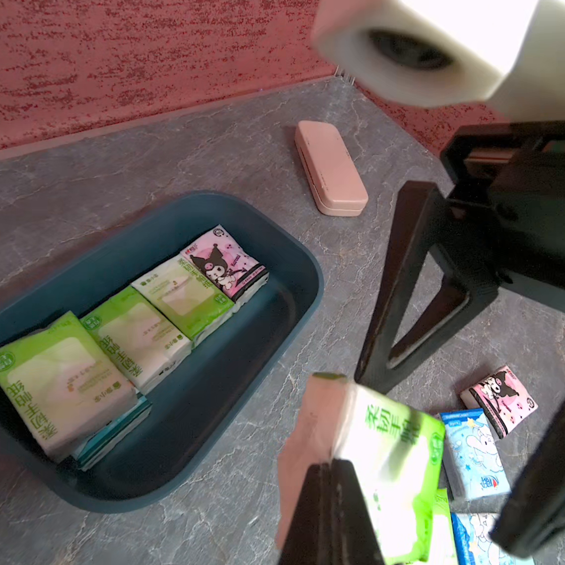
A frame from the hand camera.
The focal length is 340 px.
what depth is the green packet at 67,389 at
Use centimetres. 21
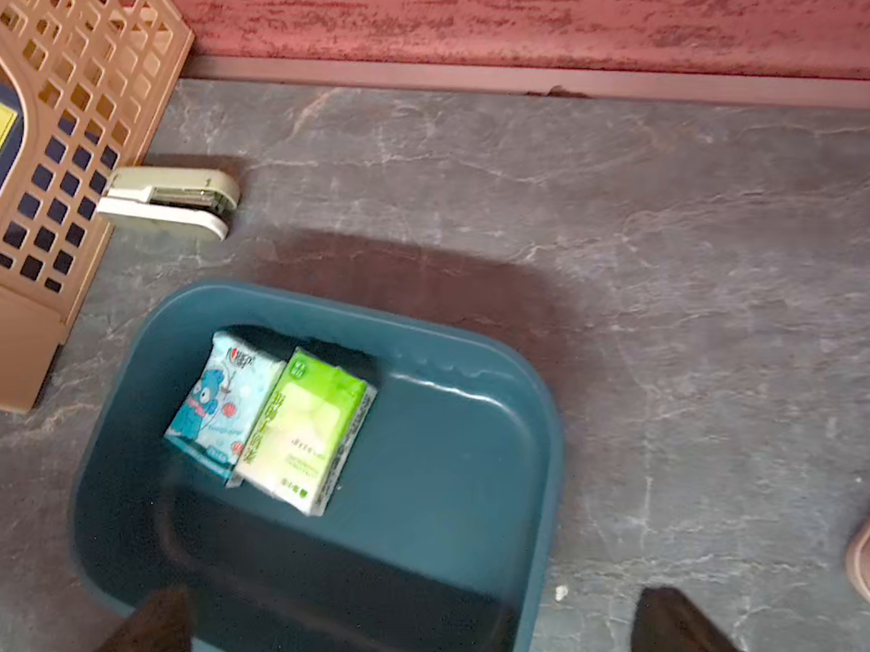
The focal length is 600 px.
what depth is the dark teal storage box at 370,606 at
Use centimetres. 32
